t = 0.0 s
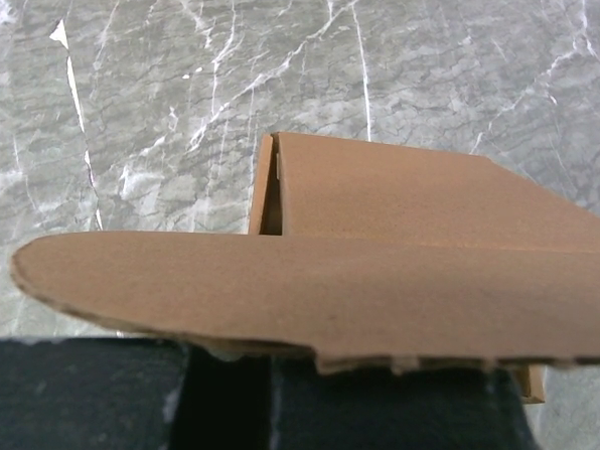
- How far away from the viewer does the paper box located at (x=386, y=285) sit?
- 6.0 cm
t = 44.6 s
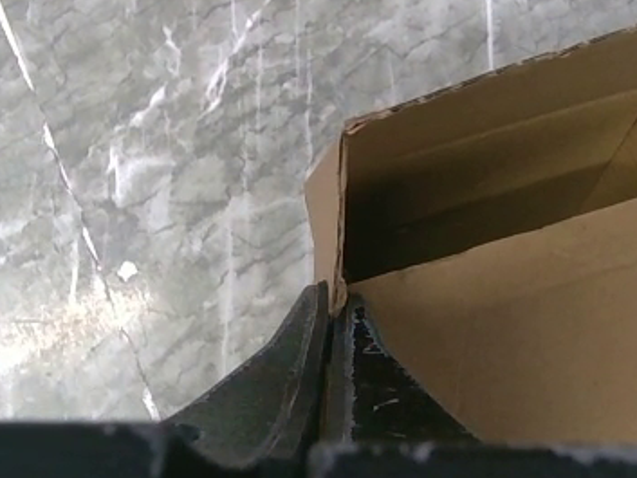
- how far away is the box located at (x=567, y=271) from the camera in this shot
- 16.7 cm
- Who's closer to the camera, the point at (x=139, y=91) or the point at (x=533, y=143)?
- the point at (x=533, y=143)
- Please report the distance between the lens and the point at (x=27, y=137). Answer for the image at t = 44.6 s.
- 26.0 cm
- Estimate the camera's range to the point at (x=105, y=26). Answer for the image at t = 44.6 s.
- 27.0 cm
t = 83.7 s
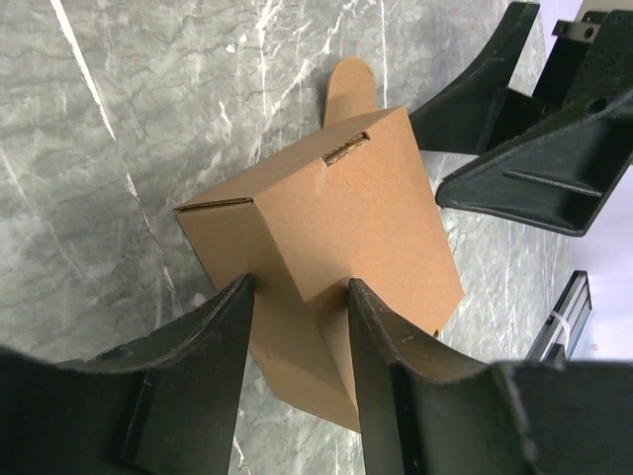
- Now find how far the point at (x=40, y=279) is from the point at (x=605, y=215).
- 71.9 cm
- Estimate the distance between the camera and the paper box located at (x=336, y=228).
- 14.6 cm
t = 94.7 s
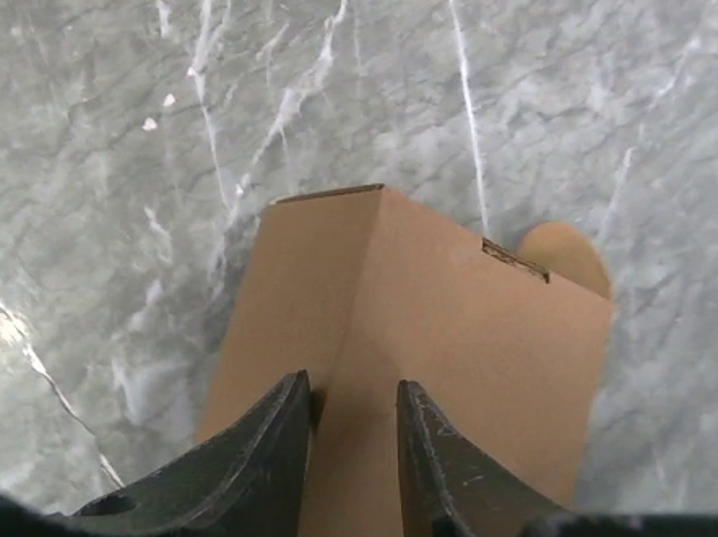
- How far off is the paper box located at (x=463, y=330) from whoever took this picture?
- 15.5 cm
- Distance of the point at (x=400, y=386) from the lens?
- 14.4 cm
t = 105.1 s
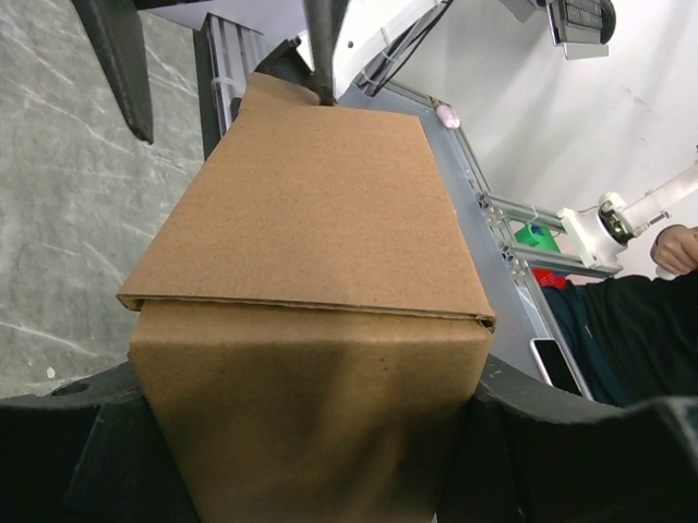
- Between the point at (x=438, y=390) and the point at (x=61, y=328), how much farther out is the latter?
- 26.2 cm
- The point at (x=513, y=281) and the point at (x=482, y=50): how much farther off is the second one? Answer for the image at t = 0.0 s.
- 25.6 cm
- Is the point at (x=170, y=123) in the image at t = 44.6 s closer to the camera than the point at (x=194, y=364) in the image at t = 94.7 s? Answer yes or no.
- no
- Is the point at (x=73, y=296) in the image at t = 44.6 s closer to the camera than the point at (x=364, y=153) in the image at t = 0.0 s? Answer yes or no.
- no
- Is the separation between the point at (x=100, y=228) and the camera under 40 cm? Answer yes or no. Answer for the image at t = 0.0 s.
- yes
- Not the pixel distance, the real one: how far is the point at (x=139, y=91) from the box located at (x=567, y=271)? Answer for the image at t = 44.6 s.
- 17.3 cm
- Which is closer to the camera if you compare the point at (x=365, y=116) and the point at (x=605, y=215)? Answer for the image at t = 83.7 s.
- the point at (x=365, y=116)
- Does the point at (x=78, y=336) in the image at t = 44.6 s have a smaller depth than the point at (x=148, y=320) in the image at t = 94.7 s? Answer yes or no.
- no
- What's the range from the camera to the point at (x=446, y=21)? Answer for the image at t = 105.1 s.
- 86.9 cm
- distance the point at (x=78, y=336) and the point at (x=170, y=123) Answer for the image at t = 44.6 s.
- 8.3 cm
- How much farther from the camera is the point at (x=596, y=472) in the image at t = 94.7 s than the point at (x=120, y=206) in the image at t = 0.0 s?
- 5.6 cm
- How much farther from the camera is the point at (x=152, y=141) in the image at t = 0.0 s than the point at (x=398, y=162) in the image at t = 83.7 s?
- 6.3 cm
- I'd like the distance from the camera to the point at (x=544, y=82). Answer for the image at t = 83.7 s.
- 24.5 cm
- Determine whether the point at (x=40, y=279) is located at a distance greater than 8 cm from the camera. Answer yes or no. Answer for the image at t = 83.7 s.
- yes
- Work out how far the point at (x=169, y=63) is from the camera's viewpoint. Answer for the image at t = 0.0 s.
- 26.7 cm
